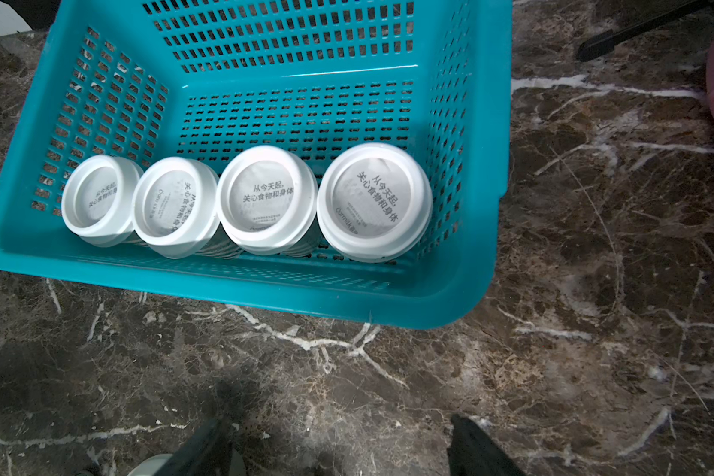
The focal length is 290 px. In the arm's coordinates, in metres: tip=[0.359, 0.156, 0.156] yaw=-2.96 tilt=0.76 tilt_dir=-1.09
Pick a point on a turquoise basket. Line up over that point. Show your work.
Turquoise basket: at (239, 290)
Where the gripper would land: (385, 380)
Offset right in the picture ~ -0.066 m
Offset up in the picture ~ 0.052 m
Picture right, in the arm's axes = (cos(yaw), sin(yaw)) = (cos(-2.96), sin(-2.96)) = (-0.984, -0.181)
Picture up, in the arm's axes = (-sin(yaw), cos(yaw)) = (0.181, -0.984)
Move = offset right * picture right + offset up * picture up = -0.066 * (-0.984, -0.181) + 0.052 * (0.181, -0.984) = (0.074, -0.039) m
New position = tip + move = (0.359, 0.156) + (0.074, -0.039) = (0.433, 0.117) m
Distance to move = sqrt(0.074**2 + (-0.039)**2) = 0.084 m
Lined up before moving (within 0.02 m)? 0.084 >= 0.02, so no
